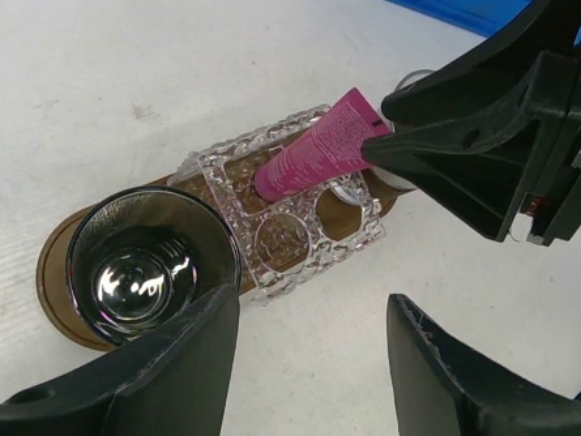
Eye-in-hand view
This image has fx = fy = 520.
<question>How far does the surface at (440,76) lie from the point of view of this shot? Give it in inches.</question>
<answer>9.0 inches</answer>
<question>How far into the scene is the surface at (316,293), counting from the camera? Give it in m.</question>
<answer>0.435 metres</answer>
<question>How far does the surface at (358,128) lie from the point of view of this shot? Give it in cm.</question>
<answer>28.0 centimetres</answer>
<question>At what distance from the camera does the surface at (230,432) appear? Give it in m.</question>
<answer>0.383 metres</answer>
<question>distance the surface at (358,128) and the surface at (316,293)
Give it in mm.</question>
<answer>192 millimetres</answer>
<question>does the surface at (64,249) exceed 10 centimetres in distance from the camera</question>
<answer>Yes</answer>
